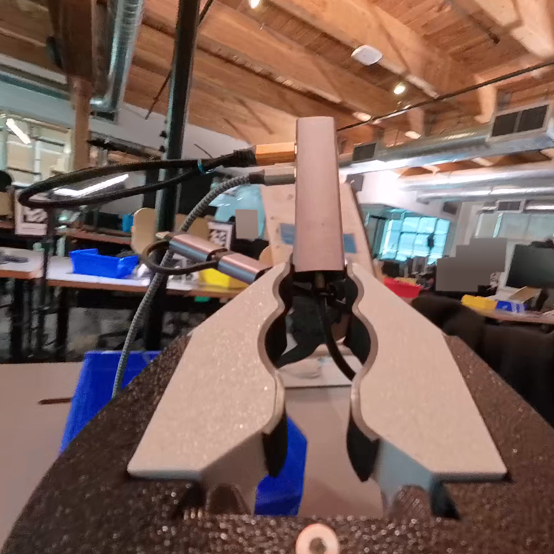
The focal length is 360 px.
Input: At what distance from the camera does the paper-covered board at <355, 229> appear? Report lengths in cm. Tell me briefly.
Output: About 89.1 centimeters from the camera.
Input: How long would a straight line from the paper-covered board at <355, 229> to the slim grey hub at <318, 201> be? Report lengths in cm. Tell me briefly.
Output: About 76.9 centimeters.
Input: The black pole at <185, 64> vs the slim grey hub at <318, 201>: is the first one nearer the camera? Write 1 for yes and 0 for no.
Output: 0
Input: Along the viewing direction, how far away is the surface at <460, 384>? Report lengths in cm. Tell me briefly.
Output: Close to 7.5 centimeters.
Input: Which is closer: the surface at <376, 302>, the surface at <307, 155>? Answer in a sentence.
Output: The surface at <376, 302> is closer.
